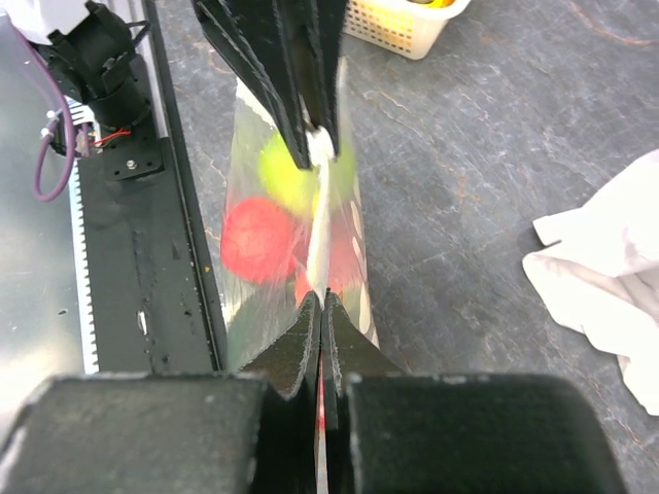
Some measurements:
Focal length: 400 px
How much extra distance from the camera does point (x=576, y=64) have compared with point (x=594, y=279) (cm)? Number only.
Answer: 12.9
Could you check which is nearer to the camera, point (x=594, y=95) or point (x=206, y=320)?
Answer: point (x=206, y=320)
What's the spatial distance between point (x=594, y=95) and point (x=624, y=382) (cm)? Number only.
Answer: 36.2
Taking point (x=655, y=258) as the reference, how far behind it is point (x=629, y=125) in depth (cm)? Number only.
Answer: 17.3
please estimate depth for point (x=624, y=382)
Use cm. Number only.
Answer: 38.8
